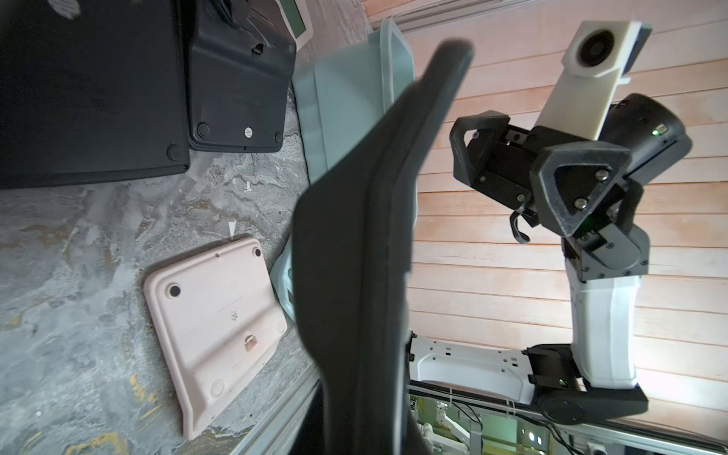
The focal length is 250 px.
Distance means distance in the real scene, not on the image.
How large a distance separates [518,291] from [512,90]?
1.646 feet

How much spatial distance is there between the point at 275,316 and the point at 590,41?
356 millimetres

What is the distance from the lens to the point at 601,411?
1.191 feet

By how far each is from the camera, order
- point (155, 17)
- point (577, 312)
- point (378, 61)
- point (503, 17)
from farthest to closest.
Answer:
point (503, 17) → point (577, 312) → point (378, 61) → point (155, 17)

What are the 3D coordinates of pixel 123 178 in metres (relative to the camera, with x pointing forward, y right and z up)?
(0.164, -0.151, 0.033)

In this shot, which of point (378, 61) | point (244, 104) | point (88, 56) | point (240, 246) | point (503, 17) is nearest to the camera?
point (88, 56)

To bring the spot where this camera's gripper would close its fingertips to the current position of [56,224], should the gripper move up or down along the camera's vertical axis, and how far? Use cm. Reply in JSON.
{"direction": "up", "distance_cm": 5.5}

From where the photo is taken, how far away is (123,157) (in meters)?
0.162

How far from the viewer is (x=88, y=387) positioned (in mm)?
158

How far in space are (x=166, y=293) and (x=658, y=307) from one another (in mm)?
966

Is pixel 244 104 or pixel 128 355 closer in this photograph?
pixel 128 355

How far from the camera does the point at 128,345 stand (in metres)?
0.179

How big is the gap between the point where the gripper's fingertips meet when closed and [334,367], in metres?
0.045

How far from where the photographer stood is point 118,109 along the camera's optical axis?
0.153 m

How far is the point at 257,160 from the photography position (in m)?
0.292

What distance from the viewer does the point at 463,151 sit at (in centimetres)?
20.0

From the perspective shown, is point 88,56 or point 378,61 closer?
point 88,56

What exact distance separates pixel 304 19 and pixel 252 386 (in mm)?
409

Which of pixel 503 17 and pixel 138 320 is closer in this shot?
pixel 138 320

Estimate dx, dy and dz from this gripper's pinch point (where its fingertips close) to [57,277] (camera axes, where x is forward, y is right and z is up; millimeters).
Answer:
(50, -172, 27)

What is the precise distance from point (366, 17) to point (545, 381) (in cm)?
80.5

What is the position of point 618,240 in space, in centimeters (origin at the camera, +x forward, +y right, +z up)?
(25.2, 25.9, -0.7)

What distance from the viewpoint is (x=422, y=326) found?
2.636 feet

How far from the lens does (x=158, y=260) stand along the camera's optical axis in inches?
7.77

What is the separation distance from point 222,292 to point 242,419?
144 millimetres

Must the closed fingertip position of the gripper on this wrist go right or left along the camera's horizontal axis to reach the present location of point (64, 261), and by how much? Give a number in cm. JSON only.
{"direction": "left", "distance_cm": 17.1}

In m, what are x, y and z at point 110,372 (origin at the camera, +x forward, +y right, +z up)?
(0.169, -0.164, -0.087)
